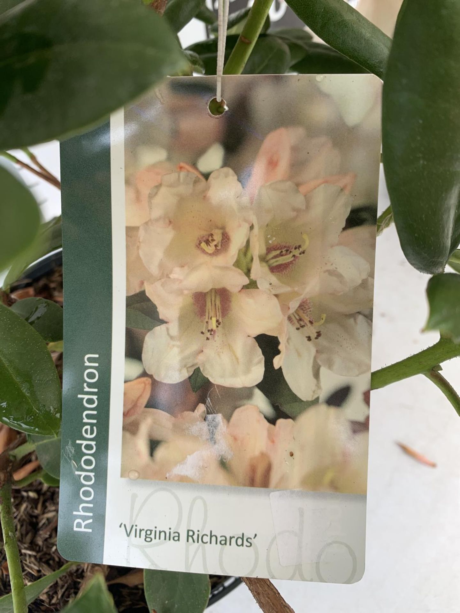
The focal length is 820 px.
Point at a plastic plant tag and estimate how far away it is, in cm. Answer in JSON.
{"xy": [220, 328], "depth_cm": 22.0}
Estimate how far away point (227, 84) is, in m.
0.208
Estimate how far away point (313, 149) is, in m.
0.211
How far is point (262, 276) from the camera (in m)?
0.216
